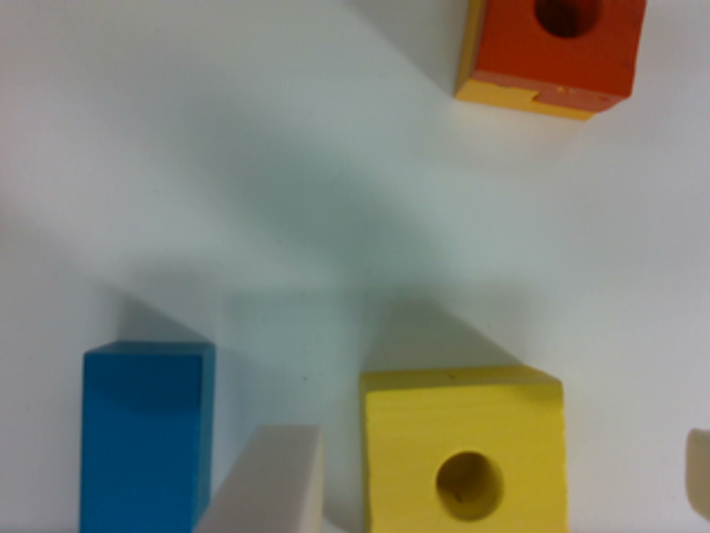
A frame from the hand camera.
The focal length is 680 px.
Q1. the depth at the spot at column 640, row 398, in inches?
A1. It's roughly 8.0 inches from the lens.

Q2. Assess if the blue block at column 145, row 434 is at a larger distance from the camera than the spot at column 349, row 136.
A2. no

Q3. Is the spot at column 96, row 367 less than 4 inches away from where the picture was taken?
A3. no

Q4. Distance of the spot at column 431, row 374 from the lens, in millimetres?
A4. The spot at column 431, row 374 sits about 192 millimetres away.

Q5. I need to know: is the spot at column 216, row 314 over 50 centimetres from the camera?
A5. no

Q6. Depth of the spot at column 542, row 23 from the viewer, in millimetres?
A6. It's about 189 millimetres away.

